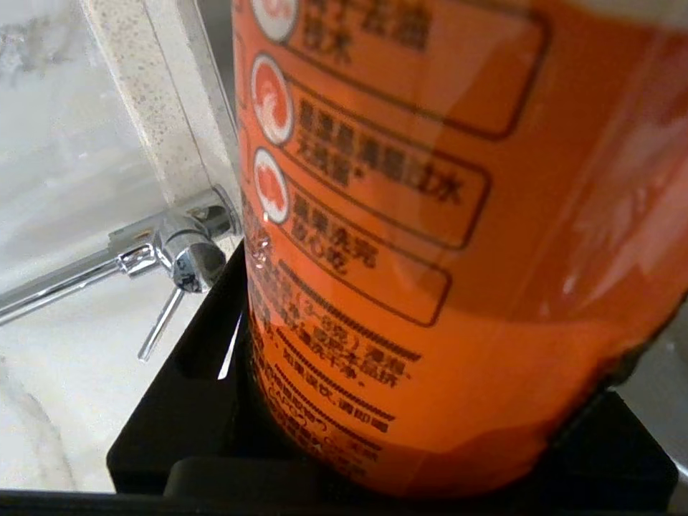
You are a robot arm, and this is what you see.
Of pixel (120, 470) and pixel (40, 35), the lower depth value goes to pixel (120, 470).
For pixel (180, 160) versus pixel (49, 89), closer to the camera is pixel (49, 89).
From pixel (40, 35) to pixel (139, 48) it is 0.074 m.
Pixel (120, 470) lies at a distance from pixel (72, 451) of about 0.549 m.
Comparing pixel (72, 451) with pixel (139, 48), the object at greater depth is pixel (72, 451).
